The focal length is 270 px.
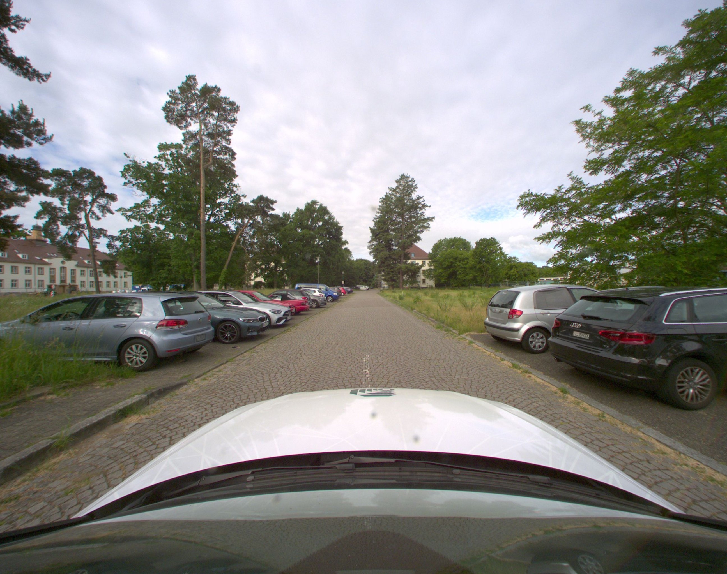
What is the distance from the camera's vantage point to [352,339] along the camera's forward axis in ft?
25.3

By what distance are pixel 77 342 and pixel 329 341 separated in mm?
4866

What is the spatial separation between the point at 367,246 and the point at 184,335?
228 ft

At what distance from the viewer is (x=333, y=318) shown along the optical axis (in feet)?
43.7

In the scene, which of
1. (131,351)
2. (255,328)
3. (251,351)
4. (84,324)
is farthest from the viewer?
(255,328)

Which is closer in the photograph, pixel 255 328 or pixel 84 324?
pixel 84 324

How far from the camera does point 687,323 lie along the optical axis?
3.38 metres

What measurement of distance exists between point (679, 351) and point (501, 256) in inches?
2273

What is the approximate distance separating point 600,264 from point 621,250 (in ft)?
1.94

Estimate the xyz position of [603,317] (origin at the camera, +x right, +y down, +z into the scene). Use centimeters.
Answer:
(328, 44, 379)

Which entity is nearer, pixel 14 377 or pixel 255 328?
pixel 14 377

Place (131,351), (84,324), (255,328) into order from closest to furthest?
1. (84,324)
2. (131,351)
3. (255,328)

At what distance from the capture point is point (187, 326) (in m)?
5.64

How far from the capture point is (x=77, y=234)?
4502 cm

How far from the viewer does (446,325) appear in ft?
34.0

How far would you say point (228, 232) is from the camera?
57.6 m

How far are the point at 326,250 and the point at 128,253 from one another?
48158 millimetres

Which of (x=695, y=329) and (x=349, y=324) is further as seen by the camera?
(x=349, y=324)

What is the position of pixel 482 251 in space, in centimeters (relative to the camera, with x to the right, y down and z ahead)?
(2384, -691, 5688)

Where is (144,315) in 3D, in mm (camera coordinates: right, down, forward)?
(-4353, 574, 5278)

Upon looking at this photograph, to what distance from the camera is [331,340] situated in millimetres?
7719

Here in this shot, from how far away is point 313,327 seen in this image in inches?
406

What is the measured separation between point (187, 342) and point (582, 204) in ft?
39.8
